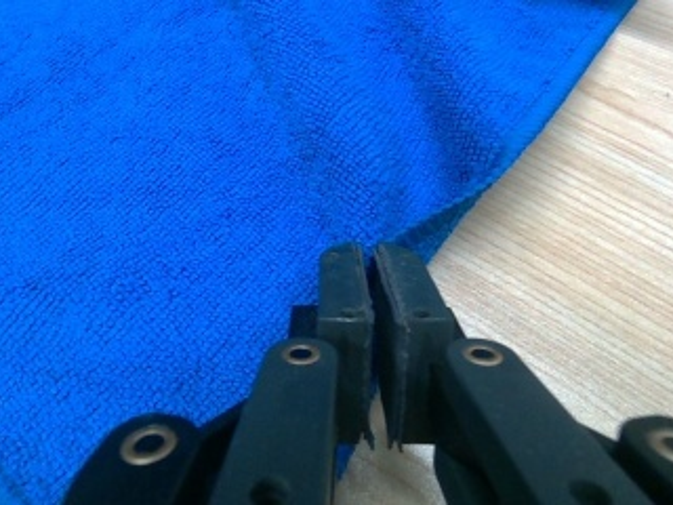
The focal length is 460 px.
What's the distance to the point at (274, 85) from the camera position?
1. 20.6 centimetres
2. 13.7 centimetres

2

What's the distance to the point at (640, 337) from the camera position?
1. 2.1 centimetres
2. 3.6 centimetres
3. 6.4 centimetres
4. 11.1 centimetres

4

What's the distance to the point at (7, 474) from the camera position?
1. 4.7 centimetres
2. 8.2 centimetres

2

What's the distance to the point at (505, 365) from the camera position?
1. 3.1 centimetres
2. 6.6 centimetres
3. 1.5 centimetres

2

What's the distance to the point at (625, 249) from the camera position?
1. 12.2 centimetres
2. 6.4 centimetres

1

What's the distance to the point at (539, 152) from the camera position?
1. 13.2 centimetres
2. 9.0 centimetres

1

